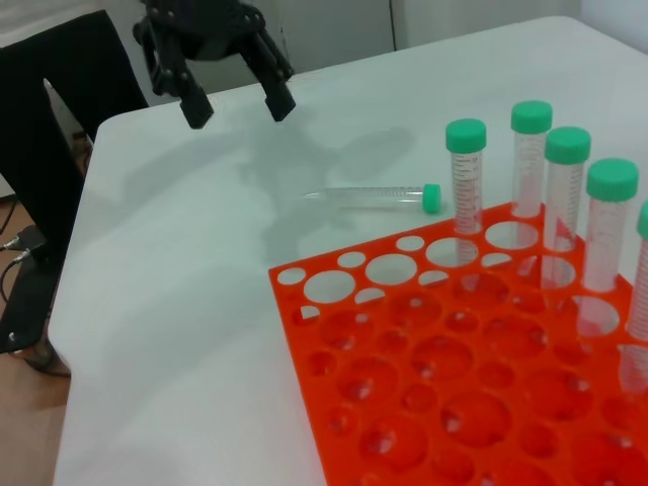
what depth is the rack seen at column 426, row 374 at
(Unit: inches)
11.8
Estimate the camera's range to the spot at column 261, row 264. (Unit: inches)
18.6
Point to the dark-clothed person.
Not in frame
